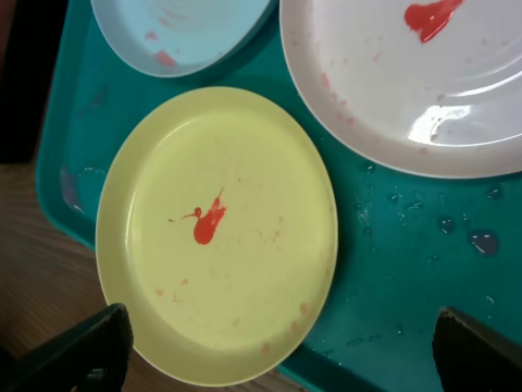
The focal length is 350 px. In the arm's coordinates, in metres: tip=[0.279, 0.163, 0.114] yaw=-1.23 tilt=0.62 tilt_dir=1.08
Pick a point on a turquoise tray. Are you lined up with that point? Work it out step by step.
Turquoise tray: at (412, 270)
Where the gripper would land if it went straight down: (370, 258)
Offset right in the image ≈ 0.023 m
Offset up in the image ≈ -0.005 m
Image right, in the arm's axes = (cos(yaw), sin(yaw)) = (cos(-1.23), sin(-1.23)) = (0.334, -0.942)
Image up, in the arm's axes = (-sin(yaw), cos(yaw)) = (0.942, 0.334)
Move = offset right × image right + offset up × image up = 0.023 × (0.334, -0.942) + (-0.005) × (0.942, 0.334) = (0.003, -0.023) m
New position = tip + move = (0.279, 0.163) + (0.003, -0.023) = (0.282, 0.140) m
Length of the move = √(0.003² + (-0.023)²) = 0.023 m
Lined up (within 0.02 m)? 0.023 ≥ 0.02, so no
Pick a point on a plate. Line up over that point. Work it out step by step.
Plate: at (216, 232)
Where the gripper would land if it went straight down: (370, 258)
Offset right in the image ≈ -0.100 m
Offset up in the image ≈ 0.011 m
Image right, in the arm's axes = (cos(yaw), sin(yaw)) = (cos(-1.23), sin(-1.23)) = (0.334, -0.942)
Image up, in the arm's axes = (-sin(yaw), cos(yaw)) = (0.942, 0.334)
Move = offset right × image right + offset up × image up = -0.100 × (0.334, -0.942) + 0.011 × (0.942, 0.334) = (-0.023, 0.098) m
New position = tip + move = (0.279, 0.163) + (-0.023, 0.098) = (0.256, 0.261) m
Length of the move = √((-0.023)² + 0.098²) = 0.101 m
Lined up already (within 0.02 m)? 0.101 ≥ 0.02, so no
